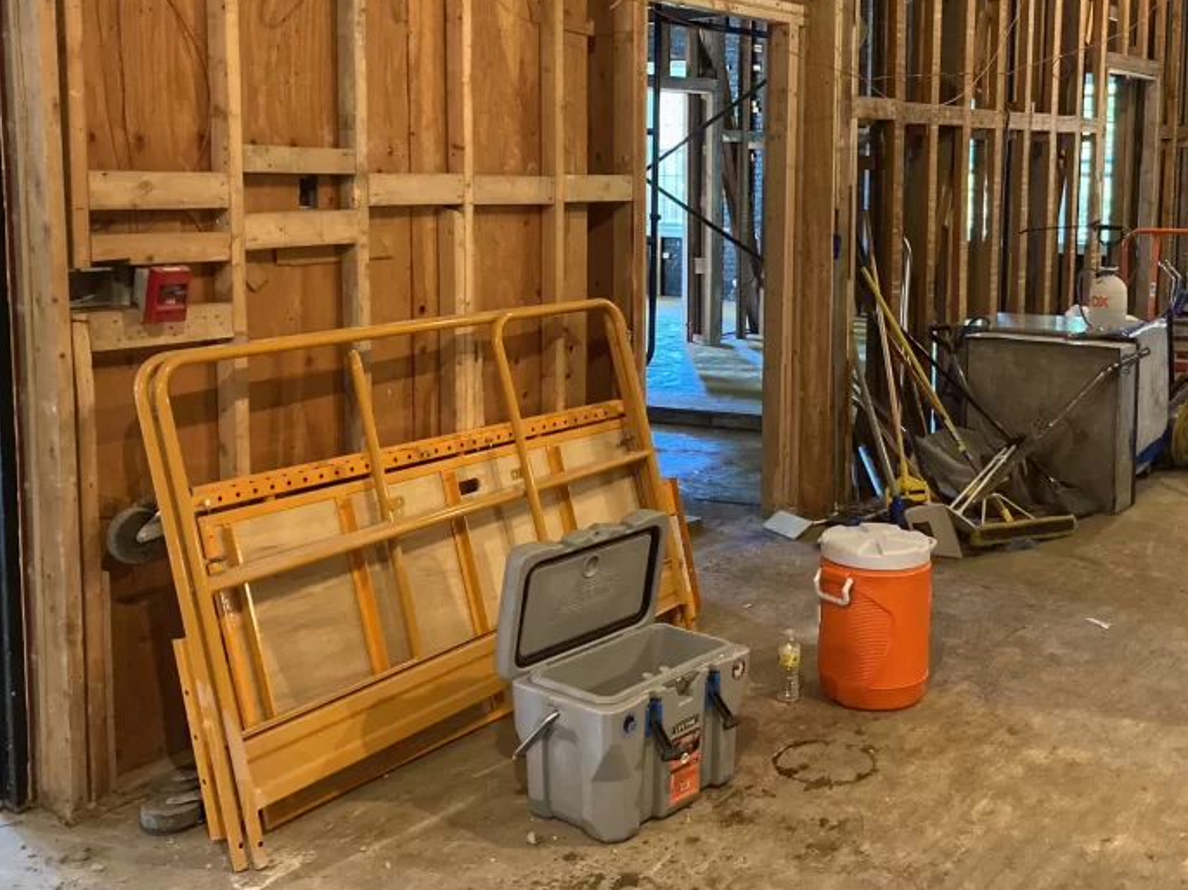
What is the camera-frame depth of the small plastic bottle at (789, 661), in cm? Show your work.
Edges: (789, 629), (789, 702)
Real span across the view ≈ 21.3 cm
Span in pixels = 702 - 629 = 73 px
Focal length ≈ 1330 px
Distance from the camera = focal length · real span / span in pixels = 1330 · 21.3 / 73 = 388.1 cm
